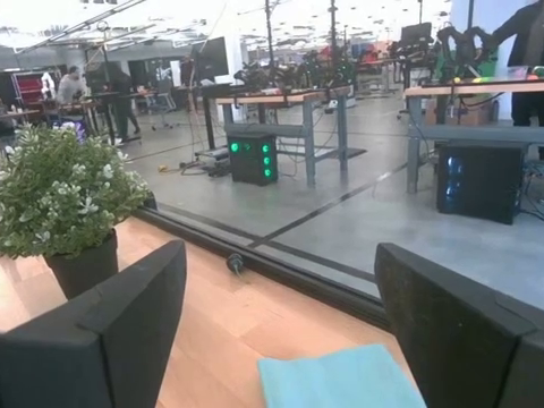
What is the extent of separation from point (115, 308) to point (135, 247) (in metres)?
0.572

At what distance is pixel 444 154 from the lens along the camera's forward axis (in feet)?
8.034

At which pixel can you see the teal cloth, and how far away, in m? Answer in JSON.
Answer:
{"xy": [340, 380], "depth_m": 0.294}

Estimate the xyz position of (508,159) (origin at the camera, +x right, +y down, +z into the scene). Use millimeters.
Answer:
(1370, -261, 2215)

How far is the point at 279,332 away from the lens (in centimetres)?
36.8

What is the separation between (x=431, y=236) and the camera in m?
2.257

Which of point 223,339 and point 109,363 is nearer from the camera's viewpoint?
point 109,363

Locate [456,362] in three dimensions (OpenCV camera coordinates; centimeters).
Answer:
(3.6, 3.1, 7.5)

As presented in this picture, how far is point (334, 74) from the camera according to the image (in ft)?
10.428

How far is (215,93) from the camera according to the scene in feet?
10.064

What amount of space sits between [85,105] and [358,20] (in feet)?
9.560

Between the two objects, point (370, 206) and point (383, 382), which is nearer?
point (383, 382)

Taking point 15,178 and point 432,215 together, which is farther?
point 432,215

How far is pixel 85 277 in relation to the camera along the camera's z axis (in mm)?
412

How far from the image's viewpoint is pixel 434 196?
9.182 feet

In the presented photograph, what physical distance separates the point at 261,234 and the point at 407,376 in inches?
85.23

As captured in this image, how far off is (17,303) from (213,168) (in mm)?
3204

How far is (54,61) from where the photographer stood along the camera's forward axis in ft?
11.677
